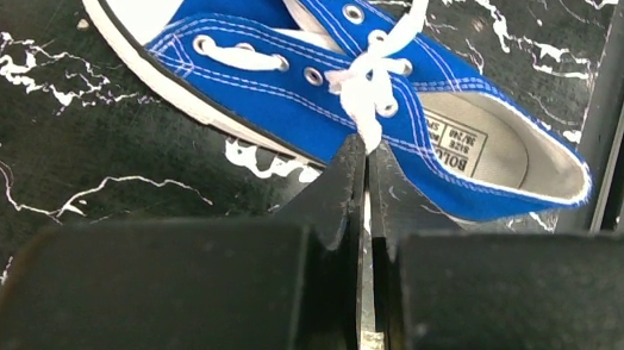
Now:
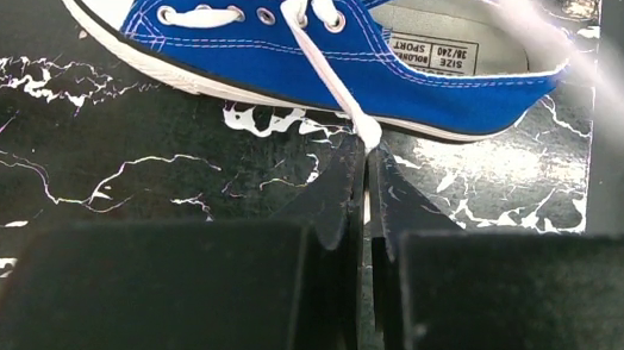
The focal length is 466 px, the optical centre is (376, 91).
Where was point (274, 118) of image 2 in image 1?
[276, 160]
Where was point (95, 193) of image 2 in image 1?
[67, 206]
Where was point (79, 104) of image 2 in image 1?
[65, 102]
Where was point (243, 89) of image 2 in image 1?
[262, 135]
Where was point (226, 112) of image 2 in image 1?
[229, 144]
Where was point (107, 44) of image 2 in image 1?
[119, 51]
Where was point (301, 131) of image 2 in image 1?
[301, 179]
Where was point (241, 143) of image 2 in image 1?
[238, 180]
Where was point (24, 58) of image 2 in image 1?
[6, 35]
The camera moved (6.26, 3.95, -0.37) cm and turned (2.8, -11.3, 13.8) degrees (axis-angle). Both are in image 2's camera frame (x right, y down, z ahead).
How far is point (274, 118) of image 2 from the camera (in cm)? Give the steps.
Same point in image 1: (276, 160)
Lens distortion: small
Corrected for the turn = (276, 160) rotated by (-2.8, 11.3, -13.8) degrees = (390, 193)
Disparity in x = 390 − 274 = 116 px
Pixels from centre = 390 − 376 = 14 px
Depth = (focal length × move right − pixels from centre × move ahead) / disparity = (466 × 6.26 − 14 × (-0.37)) / 116 = (2917.16 − (-5.18)) / 116 = 2922.34 / 116 = 25.2 cm
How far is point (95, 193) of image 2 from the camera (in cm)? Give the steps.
Same point in image 1: (67, 206)
Lens distortion: small
Corrected for the turn = (67, 206) rotated by (-2.8, 11.3, -13.8) degrees = (216, 273)
Disparity in x = 216 − 95 = 121 px
Pixels from centre = 216 − 376 = -160 px
Depth = (focal length × move right − pixels from centre × move ahead) / disparity = (466 × 6.26 − (-160) × (-0.37)) / 121 = (2917.16 − 59.2) / 121 = 2857.96 / 121 = 23.6 cm
